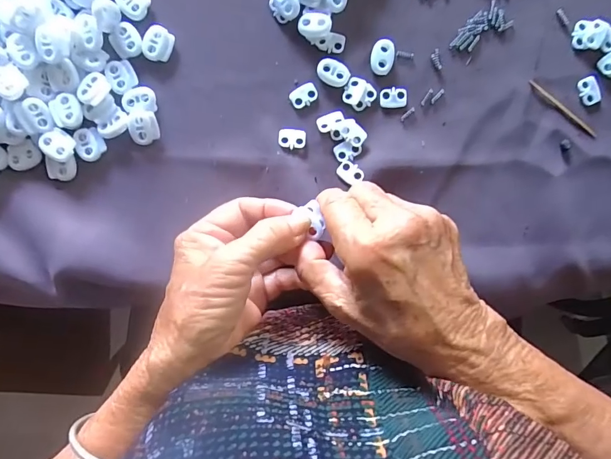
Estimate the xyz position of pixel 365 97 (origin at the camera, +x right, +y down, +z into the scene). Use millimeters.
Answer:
(41, -91, 280)

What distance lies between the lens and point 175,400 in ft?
0.67

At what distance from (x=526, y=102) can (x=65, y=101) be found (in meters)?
0.31

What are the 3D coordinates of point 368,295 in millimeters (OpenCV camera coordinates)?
(32, 34, 208)

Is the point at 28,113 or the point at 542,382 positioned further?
the point at 28,113

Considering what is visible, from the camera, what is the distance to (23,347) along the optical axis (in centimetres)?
59.5

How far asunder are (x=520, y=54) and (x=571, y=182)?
9.6 cm

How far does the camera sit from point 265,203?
25.7 cm

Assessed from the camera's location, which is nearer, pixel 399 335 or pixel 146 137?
pixel 399 335

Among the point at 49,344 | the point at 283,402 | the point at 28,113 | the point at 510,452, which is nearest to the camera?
the point at 510,452

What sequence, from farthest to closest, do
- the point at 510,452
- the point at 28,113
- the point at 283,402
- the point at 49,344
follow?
the point at 49,344
the point at 28,113
the point at 283,402
the point at 510,452

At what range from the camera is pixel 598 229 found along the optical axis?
0.29 metres

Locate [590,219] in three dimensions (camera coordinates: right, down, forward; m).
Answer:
(0.201, -0.007, 0.289)

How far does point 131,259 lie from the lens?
287 mm

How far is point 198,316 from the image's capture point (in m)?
0.21

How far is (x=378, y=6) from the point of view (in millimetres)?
271

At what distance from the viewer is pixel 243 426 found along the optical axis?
7.35 inches

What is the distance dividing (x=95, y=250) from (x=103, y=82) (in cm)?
11.3

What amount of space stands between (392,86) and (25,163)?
0.840ft

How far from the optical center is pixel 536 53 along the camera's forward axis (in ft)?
0.92

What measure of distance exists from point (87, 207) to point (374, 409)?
0.752ft

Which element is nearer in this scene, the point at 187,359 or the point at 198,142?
the point at 187,359

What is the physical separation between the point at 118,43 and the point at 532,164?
0.969ft
